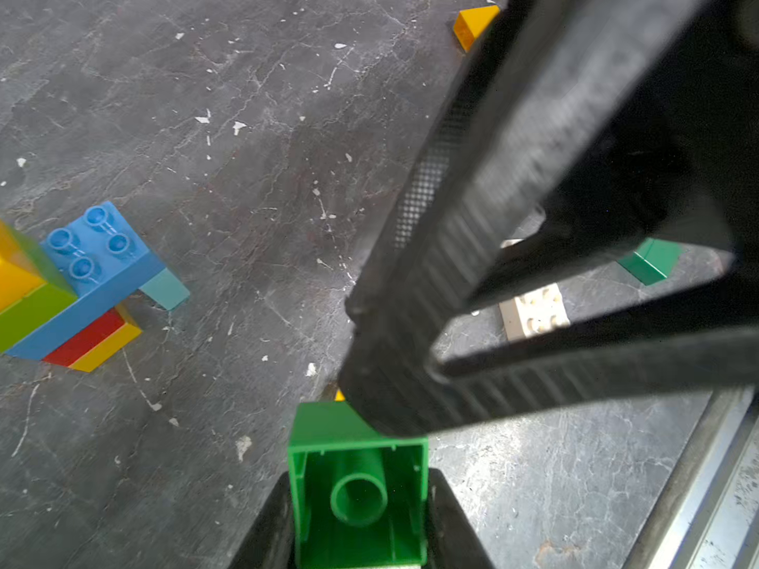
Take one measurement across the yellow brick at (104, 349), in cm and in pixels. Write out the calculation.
True span ≈ 3.8 cm
Edges: (88, 371), (130, 316)
Span in the image = √((130 − 88)² + (371 − 316)²) = 69 px
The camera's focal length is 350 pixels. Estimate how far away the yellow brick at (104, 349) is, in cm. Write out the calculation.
Distance = focal length × true span ÷ span in the image = 350 × 3.8 ÷ 69 = 19.3 cm
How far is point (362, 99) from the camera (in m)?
0.27
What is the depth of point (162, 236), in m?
0.21
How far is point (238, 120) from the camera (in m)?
0.25
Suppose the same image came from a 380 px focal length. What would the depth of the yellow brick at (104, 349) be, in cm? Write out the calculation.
Distance = focal length × true span ÷ span in the image = 380 × 3.8 ÷ 69 = 20.9 cm
